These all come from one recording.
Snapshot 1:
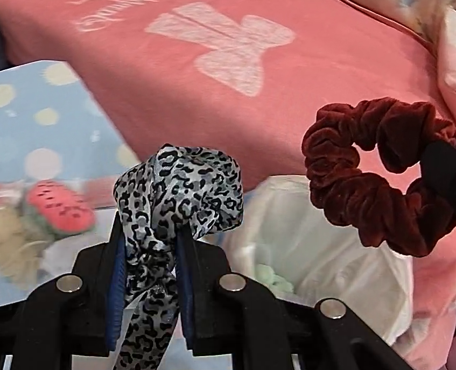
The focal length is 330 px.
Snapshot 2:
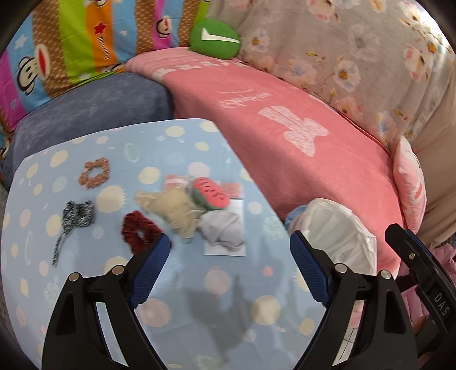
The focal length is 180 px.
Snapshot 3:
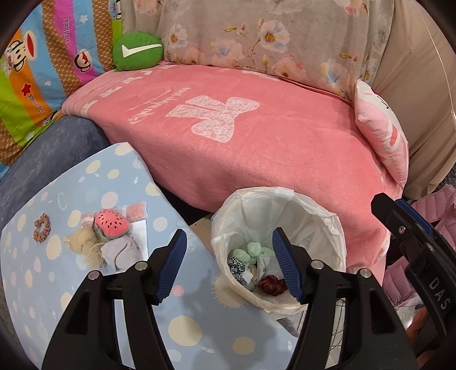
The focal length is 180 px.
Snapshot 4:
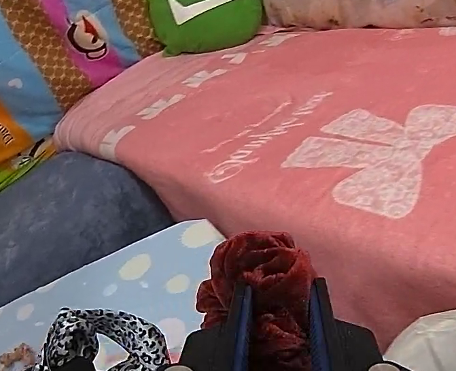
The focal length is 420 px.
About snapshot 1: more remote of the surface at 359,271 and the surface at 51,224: The surface at 359,271
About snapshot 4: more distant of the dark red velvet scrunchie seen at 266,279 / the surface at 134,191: The surface at 134,191
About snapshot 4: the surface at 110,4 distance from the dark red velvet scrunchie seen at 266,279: 49 inches
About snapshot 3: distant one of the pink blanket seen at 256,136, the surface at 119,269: The pink blanket seen at 256,136
